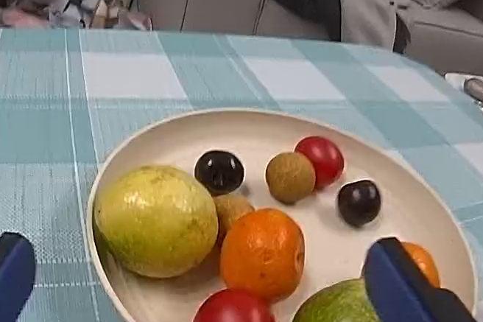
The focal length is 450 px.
Since the small brown fruit at pixel (291, 178) won't move, the cream plate at pixel (160, 308) must go to the right in the image to meet it.
The small brown fruit at pixel (291, 178) is the target; the vertical direction the cream plate at pixel (160, 308) needs to travel in the image is up.
